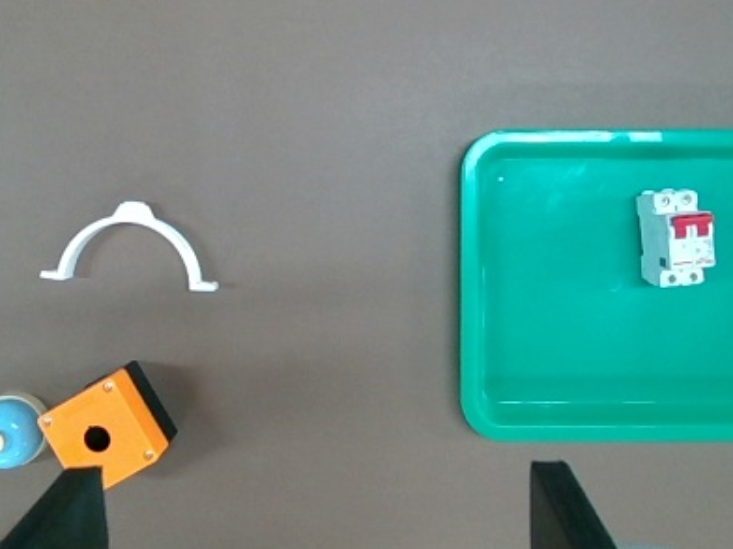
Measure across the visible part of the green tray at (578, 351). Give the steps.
Physical span ≈ 26.1 cm
Opposite edges: (659, 131), (659, 439)
Span in the image = 439 − 131 = 308 px
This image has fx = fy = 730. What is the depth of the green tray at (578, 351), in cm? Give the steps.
Depth = focal length × physical span / span in the image = 730 × 26.1 / 308 = 61.9 cm
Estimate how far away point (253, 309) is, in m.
0.64
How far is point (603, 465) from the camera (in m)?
0.64
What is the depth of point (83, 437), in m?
0.58
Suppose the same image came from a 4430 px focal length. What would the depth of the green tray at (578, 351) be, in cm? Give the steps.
Depth = focal length × physical span / span in the image = 4430 × 26.1 / 308 = 375.4 cm
